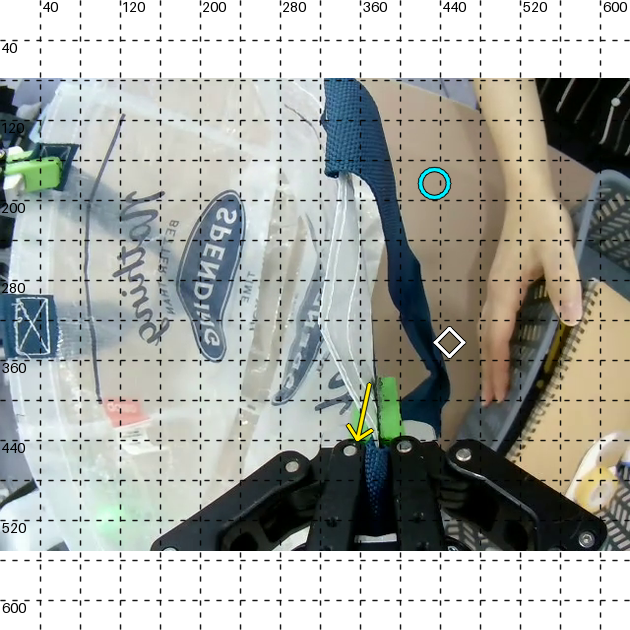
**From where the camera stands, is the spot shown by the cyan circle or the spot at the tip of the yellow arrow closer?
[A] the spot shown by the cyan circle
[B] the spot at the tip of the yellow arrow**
B

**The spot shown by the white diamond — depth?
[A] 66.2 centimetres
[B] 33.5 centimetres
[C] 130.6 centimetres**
B

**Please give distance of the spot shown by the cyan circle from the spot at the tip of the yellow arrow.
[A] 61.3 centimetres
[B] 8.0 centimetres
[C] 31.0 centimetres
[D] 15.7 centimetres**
C

